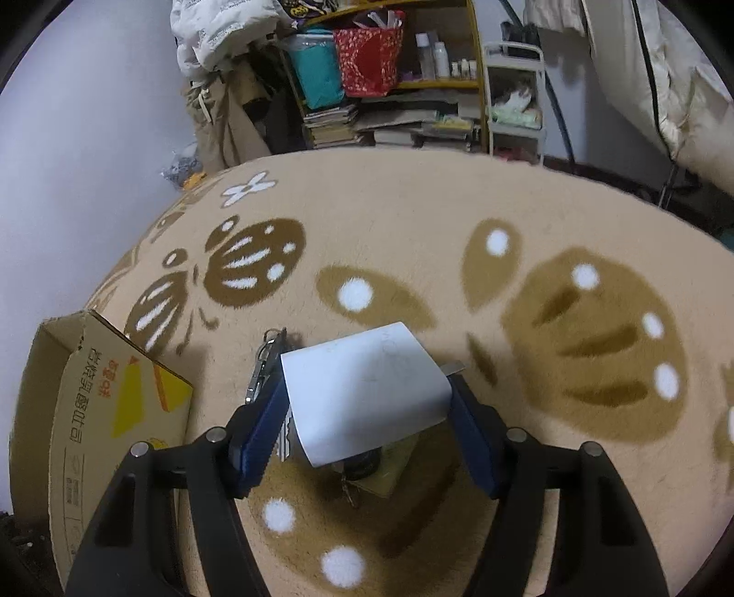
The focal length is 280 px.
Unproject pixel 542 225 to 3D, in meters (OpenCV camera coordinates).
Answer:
(0.154, -0.069, 0.205)

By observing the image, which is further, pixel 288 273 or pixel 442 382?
pixel 288 273

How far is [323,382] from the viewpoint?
105 mm

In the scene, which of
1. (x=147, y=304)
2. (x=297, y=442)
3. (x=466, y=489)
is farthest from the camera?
(x=147, y=304)

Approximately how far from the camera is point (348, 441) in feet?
0.297

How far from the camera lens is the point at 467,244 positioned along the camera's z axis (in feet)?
0.689

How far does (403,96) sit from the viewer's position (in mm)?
770

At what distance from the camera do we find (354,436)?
3.58 inches

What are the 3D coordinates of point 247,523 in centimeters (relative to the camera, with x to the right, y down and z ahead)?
(-7.2, 13.2, 12.3)

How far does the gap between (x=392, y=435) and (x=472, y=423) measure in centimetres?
3.3

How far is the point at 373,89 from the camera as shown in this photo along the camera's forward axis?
2.264ft

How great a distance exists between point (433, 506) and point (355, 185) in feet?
0.991

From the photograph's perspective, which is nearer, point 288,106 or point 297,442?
point 297,442

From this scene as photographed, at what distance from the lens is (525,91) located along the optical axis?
23.53 inches

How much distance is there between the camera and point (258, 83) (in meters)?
0.808

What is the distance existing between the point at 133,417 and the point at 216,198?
365mm

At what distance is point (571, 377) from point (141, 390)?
26.6 centimetres

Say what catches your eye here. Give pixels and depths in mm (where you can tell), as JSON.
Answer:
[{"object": "rug", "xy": [504, 206], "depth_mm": 229}, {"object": "chain", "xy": [363, 464]}, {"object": "white rack", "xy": [513, 92], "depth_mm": 620}, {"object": "white plug adapter", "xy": [363, 386], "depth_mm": 103}, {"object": "box", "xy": [92, 413]}]
